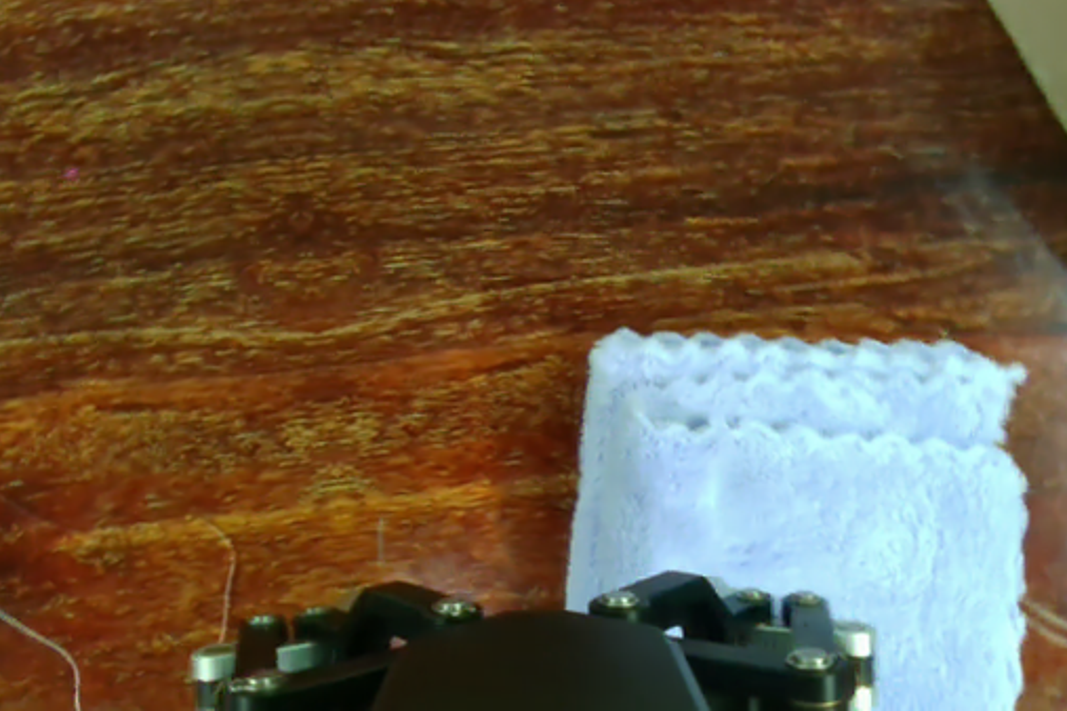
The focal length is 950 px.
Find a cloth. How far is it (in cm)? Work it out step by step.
Position in the image: (798, 468)
Opposite edges: (575, 513), (1023, 530)
Apparent size = √((1023 − 575)² + (530 − 513)²) = 448 px
Real size ≈ 14.8 cm
Distance from the camera = focal length × real size / apparent size = 950 × 14.8 / 448 = 31.4 cm
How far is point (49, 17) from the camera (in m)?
0.311
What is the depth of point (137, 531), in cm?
32.5
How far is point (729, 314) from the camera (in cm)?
33.2
